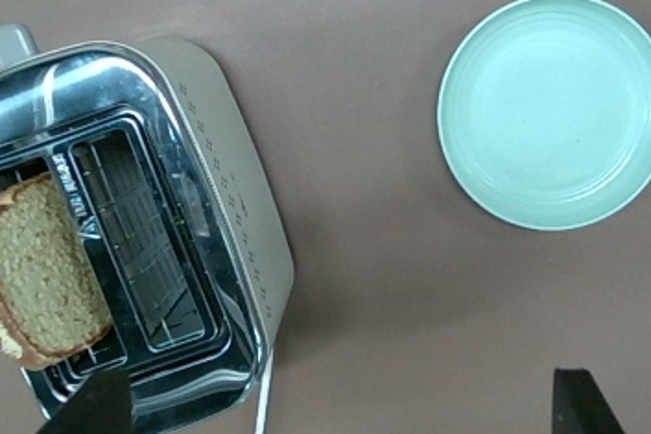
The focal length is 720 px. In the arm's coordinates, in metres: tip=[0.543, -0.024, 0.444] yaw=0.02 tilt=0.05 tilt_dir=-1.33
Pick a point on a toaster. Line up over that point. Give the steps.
Toaster: at (135, 124)
Spot straight below the gripper: (372, 114)
Offset right in the picture ≈ -0.139 m
Offset up in the picture ≈ 0.022 m
Picture right, in the arm's axes = (cos(yaw), sin(yaw)) = (cos(0.02), sin(0.02)) = (1.000, 0.020)
Picture up, in the arm's axes = (-sin(yaw), cos(yaw)) = (-0.020, 1.000)
Move = offset right · picture right + offset up · picture up = -0.139 · (1.000, 0.020) + 0.022 · (-0.020, 1.000) = (-0.139, 0.019) m
Target = tip + move = (0.543, -0.024) + (-0.139, 0.019) = (0.404, -0.005) m
Length of the move = √((-0.139)² + 0.019²) = 0.140 m
Lined up already (within 0.02 m)? 0.140 ≥ 0.02, so no
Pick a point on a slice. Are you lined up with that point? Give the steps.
Slice: at (28, 279)
Spot straight below the gripper: (372, 114)
Offset right in the picture ≈ -0.196 m
Offset up in the picture ≈ -0.062 m
Picture right, in the arm's axes = (cos(yaw), sin(yaw)) = (cos(0.02), sin(0.02)) = (1.000, 0.020)
Picture up, in the arm's axes = (-sin(yaw), cos(yaw)) = (-0.020, 1.000)
Move = offset right · picture right + offset up · picture up = -0.196 · (1.000, 0.020) + (-0.062) · (-0.020, 1.000) = (-0.195, -0.066) m
Target = tip + move = (0.543, -0.024) + (-0.195, -0.066) = (0.348, -0.090) m
Length of the move = √((-0.195)² + (-0.066)²) = 0.206 m
Lined up (within 0.02 m)? 0.206 ≥ 0.02, so no
